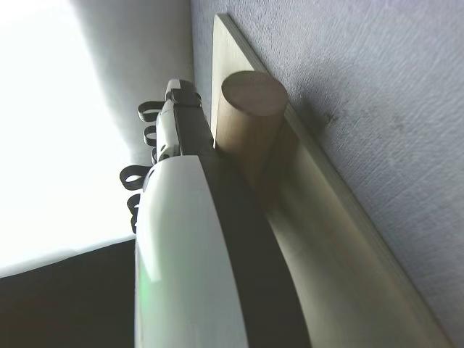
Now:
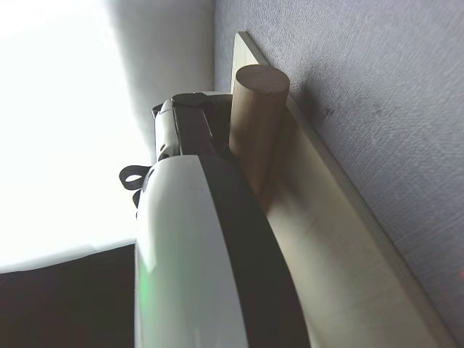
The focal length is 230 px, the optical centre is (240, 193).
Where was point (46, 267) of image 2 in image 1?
[28, 273]
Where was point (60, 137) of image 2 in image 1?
[26, 137]
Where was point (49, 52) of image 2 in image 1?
out of view
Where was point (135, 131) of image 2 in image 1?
[110, 127]
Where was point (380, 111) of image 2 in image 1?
[403, 126]
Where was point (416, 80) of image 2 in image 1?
[458, 91]
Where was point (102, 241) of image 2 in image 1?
[86, 243]
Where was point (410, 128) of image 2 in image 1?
[445, 153]
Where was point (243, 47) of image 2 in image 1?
[224, 33]
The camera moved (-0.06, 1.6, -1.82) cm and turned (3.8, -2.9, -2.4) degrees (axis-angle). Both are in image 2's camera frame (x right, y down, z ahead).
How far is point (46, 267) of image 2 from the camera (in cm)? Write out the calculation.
Same point in image 1: (28, 273)
Lens distortion: too large to triangulate
Estimated depth ≈ 46.8 cm
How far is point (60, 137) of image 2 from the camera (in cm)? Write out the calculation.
Same point in image 1: (26, 137)
Lens distortion: too large to triangulate
Estimated depth ≈ 31.2 cm
